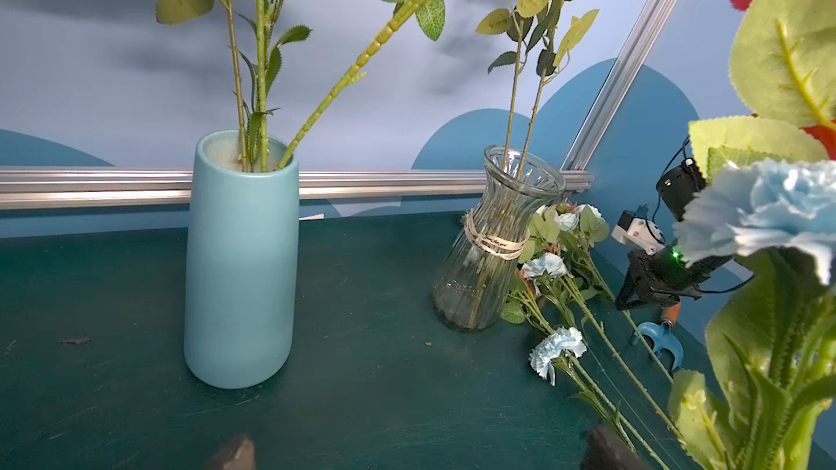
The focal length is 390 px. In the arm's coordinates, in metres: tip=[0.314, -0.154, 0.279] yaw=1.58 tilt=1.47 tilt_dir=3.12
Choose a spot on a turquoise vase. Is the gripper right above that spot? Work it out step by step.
Turquoise vase: pixel (239, 260)
Where the gripper would land: below the image
Offset right in the image ~ -0.101 m
Offset up in the image ~ 0.171 m
Image right, in the arm's axes = (cos(yaw), sin(yaw)) = (cos(1.58), sin(1.58)) = (-0.009, 1.000)
Image up, in the arm's axes = (-sin(yaw), cos(yaw)) = (-1.000, -0.009)
Move = offset right * image right + offset up * image up = -0.101 * (-0.009, 1.000) + 0.171 * (-1.000, -0.009) = (-0.170, -0.103) m
Target = tip + move = (0.314, -0.154) + (-0.170, -0.103) = (0.144, -0.257) m
Length of the move = sqrt((-0.170)**2 + (-0.103)**2) = 0.199 m
Lined up (within 0.02 m)? 0.199 >= 0.02, so no
